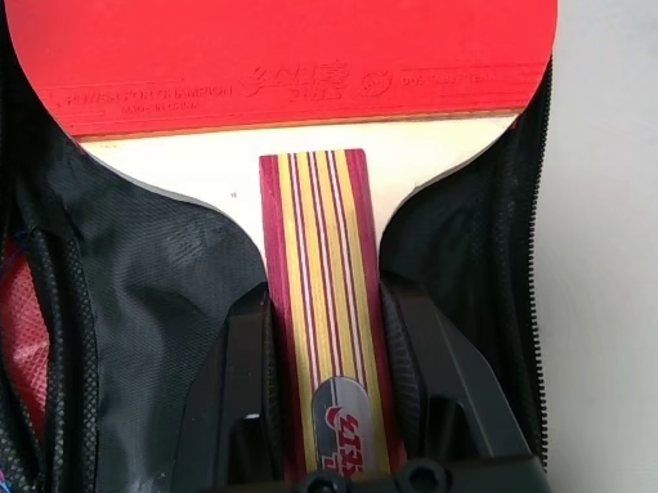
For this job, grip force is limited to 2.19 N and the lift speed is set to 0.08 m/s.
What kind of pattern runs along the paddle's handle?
It has lengthwise stripes in dark red, yellow and white.

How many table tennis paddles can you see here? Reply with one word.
One

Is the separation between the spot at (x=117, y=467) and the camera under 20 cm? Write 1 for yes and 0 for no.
1

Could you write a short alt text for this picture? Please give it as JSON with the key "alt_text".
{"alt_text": "A table tennis paddle lying on a black zippered case, with a black gripper around its handle."}

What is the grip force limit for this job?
2.19 N

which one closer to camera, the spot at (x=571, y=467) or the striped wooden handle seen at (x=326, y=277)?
The striped wooden handle seen at (x=326, y=277).

